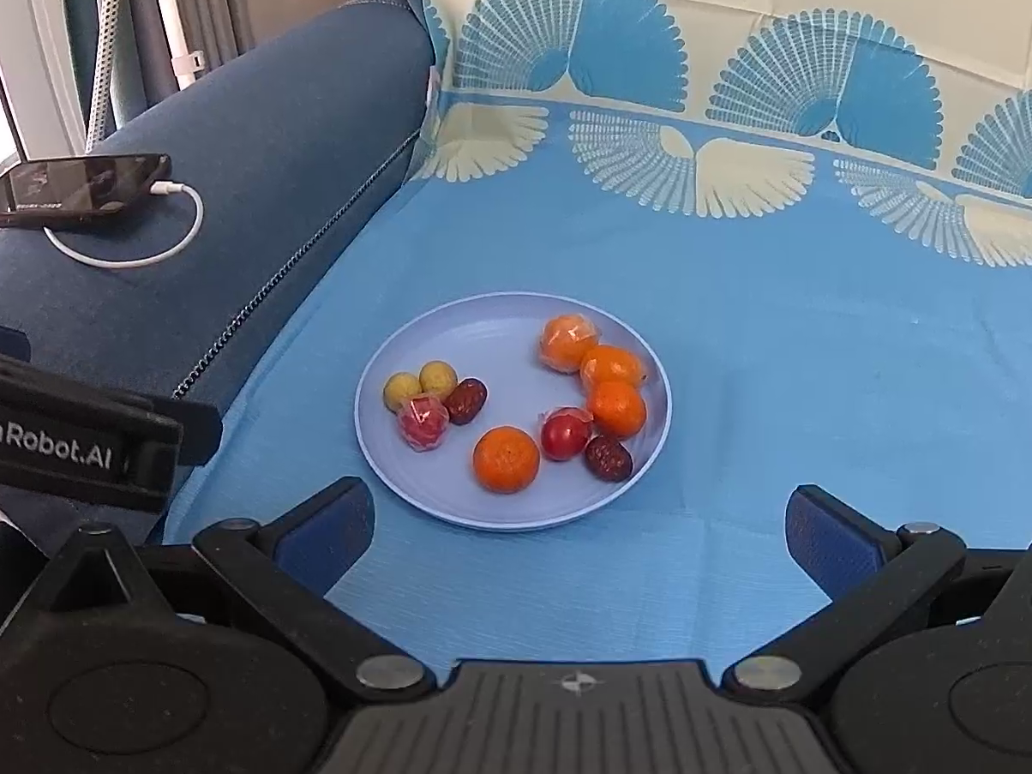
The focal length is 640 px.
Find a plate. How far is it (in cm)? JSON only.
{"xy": [483, 336], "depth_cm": 45.8}
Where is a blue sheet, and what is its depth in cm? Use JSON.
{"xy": [831, 351], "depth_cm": 46.4}
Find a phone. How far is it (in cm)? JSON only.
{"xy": [74, 189], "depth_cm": 31.3}
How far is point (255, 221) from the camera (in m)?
0.425
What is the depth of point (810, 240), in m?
0.572
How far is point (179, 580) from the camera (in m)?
0.076
